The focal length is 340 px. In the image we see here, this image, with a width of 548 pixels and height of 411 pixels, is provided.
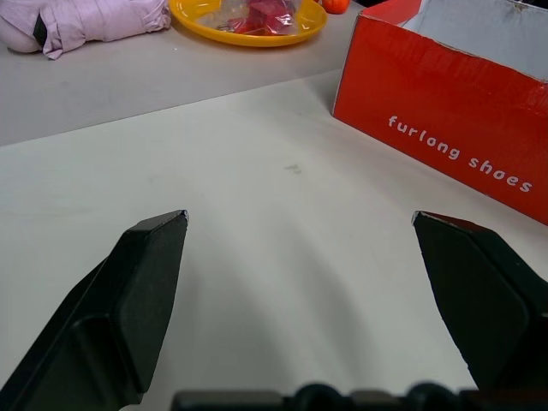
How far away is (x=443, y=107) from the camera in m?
0.225

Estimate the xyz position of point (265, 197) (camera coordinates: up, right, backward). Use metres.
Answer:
(0.006, -0.005, -0.214)

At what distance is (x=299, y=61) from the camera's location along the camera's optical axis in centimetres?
36.2

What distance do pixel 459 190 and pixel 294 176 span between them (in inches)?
4.67

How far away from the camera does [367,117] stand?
0.870 ft

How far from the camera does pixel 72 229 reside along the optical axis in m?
0.183

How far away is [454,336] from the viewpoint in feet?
0.267

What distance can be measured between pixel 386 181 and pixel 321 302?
0.111 metres

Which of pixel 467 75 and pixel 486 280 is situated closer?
pixel 486 280

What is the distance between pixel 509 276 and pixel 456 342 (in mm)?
25

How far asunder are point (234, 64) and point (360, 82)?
14.7 cm

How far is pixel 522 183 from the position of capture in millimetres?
219

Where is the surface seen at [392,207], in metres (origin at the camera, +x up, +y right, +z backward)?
(-0.001, 0.078, -0.221)

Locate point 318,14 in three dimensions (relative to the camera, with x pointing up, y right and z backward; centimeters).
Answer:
(23.7, 5.5, -41.2)

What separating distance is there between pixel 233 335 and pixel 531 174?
0.682 feet

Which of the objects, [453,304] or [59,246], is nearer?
[453,304]

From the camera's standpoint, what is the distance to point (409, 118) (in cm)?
24.3

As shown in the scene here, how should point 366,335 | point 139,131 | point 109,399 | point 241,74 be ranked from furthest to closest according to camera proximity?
point 241,74
point 139,131
point 366,335
point 109,399

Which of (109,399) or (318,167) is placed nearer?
(109,399)

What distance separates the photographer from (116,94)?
0.284 metres

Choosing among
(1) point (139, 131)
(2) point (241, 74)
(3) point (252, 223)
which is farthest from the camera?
(2) point (241, 74)

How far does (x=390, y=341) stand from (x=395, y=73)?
0.577ft

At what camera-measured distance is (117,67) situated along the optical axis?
12.47 inches
